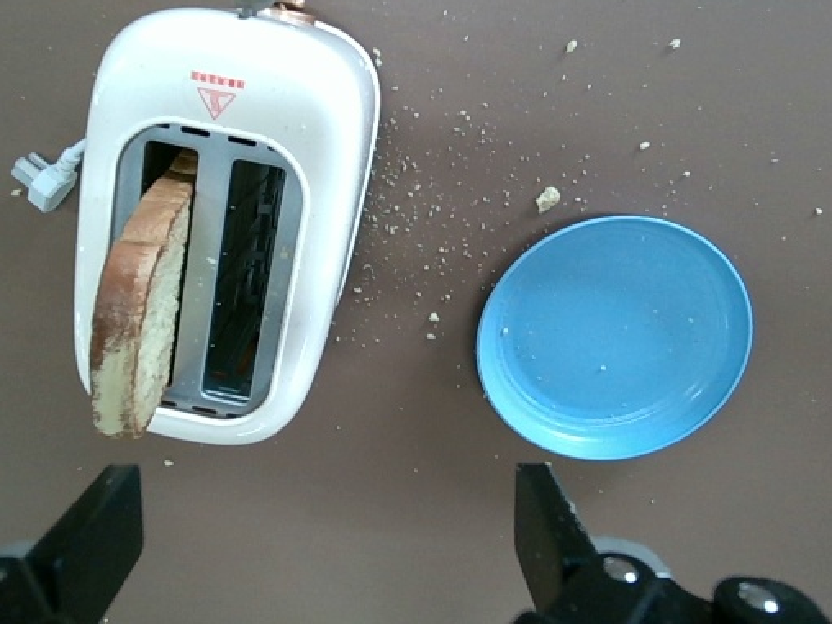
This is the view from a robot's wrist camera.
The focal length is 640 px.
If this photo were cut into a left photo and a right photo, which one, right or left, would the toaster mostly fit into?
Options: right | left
left
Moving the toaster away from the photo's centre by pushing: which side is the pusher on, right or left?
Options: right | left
right
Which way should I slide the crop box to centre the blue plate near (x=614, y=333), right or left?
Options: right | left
right
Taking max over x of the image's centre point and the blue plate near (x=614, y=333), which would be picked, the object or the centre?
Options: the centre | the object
the object
